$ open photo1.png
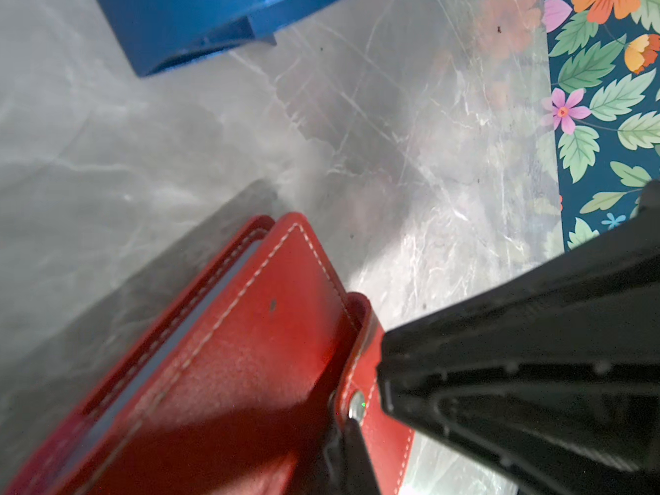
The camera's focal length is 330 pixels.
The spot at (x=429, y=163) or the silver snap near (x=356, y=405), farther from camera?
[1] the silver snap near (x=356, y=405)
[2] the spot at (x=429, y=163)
2
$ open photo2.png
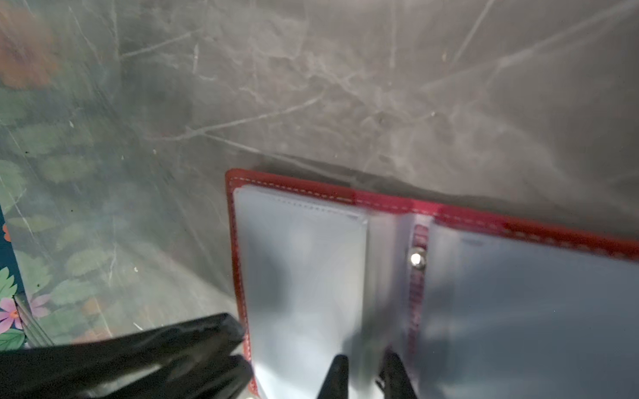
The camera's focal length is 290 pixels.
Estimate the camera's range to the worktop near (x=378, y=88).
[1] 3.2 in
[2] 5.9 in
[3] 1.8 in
1
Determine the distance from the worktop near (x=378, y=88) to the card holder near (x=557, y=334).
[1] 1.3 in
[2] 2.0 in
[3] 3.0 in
3
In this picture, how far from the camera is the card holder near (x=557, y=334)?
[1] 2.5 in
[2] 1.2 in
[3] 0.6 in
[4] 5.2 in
1
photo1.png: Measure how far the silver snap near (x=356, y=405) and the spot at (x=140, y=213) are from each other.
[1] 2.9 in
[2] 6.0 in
1
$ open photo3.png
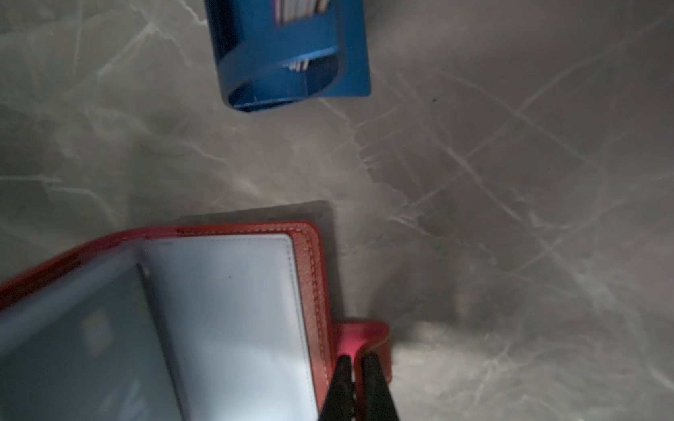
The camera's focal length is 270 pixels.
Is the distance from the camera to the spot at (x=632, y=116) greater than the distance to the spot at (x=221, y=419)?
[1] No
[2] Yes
1
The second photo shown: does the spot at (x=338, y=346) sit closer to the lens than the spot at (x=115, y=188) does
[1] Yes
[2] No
1
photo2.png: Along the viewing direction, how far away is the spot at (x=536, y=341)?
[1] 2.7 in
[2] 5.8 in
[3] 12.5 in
1
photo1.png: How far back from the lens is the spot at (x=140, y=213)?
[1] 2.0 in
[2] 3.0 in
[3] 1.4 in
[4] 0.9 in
2
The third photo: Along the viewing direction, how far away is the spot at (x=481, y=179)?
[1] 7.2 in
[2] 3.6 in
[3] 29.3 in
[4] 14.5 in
2
